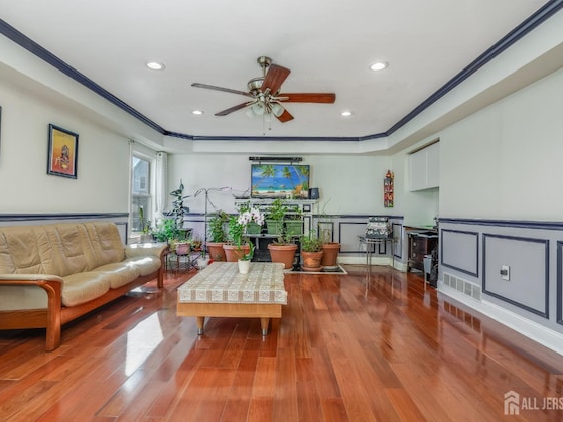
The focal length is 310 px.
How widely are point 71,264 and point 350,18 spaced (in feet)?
11.7

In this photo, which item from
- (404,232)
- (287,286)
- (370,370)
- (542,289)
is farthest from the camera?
(404,232)

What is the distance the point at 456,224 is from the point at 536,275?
1320mm

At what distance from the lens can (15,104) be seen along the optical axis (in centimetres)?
309

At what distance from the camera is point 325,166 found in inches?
257

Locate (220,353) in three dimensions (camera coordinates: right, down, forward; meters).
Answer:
(-0.48, 1.11, 2.40)

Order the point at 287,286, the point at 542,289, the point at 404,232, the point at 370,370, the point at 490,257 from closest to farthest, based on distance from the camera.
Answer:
the point at 370,370, the point at 542,289, the point at 490,257, the point at 287,286, the point at 404,232

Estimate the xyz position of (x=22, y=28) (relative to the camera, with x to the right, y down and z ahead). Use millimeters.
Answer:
(-2131, -1503, 2572)

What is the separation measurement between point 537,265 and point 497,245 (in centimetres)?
54

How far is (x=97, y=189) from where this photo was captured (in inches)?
173

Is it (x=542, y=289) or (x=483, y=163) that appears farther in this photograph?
(x=483, y=163)

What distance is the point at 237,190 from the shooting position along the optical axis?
658 cm

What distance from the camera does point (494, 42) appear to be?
2.61 metres

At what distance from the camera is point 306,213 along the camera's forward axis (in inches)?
253

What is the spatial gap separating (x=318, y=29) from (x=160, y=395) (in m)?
2.83

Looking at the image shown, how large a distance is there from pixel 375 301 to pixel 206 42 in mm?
3340

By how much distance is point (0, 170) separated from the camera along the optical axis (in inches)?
117

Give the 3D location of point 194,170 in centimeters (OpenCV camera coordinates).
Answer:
(-185, -87, 662)

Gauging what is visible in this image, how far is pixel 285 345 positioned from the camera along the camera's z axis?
2.52m

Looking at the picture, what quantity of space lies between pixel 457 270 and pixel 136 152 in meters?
5.42

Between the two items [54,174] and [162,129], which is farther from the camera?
[162,129]

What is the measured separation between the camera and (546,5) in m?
2.13

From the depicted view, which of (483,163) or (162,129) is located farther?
(162,129)
